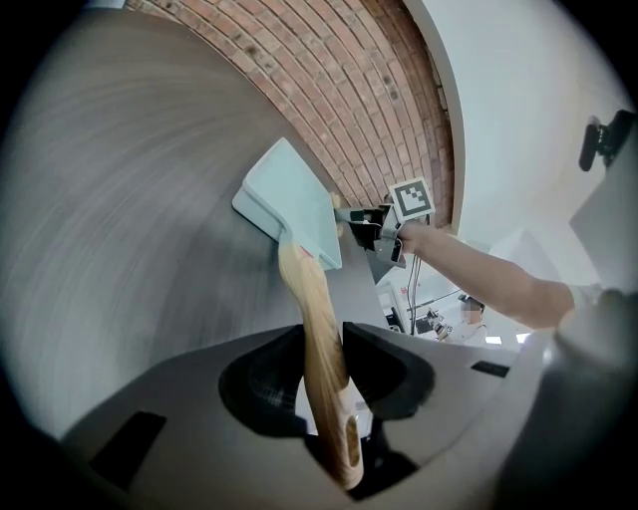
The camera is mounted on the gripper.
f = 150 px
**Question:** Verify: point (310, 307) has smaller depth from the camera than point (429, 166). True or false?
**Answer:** True

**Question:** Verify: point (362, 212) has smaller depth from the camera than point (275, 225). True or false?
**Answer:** False

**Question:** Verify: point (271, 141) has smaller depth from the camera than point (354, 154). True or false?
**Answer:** True

